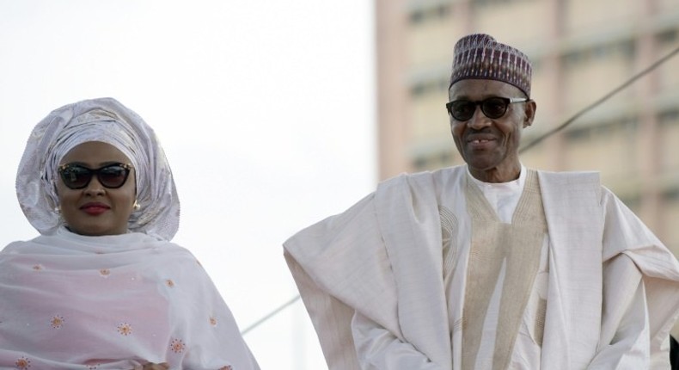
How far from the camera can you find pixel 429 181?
6.22 meters

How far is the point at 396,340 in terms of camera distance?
5840 millimetres

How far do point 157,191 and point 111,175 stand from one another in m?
0.25

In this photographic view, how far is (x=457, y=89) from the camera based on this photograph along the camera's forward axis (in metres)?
6.02

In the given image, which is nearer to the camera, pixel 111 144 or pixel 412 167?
pixel 111 144

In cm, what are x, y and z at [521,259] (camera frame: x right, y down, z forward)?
(65, 26, 593)

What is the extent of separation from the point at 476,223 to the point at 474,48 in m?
0.64

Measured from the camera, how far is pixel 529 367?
18.6 ft

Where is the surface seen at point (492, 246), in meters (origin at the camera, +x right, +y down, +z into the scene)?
(0.55, 0.22, 5.98)

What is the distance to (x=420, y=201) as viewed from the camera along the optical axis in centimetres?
614

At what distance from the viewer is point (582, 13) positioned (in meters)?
39.9

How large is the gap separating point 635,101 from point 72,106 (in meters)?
33.7

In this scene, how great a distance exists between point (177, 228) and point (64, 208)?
0.46 metres

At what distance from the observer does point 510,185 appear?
20.0 ft

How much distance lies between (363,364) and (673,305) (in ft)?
3.80

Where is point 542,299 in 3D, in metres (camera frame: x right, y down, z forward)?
(0.72, 0.40, 5.87)

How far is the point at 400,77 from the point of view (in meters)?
42.6

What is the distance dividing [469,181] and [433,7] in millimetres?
36469

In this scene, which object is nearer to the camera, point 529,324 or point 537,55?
point 529,324

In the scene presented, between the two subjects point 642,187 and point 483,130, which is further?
point 642,187

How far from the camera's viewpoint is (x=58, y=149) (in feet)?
18.6
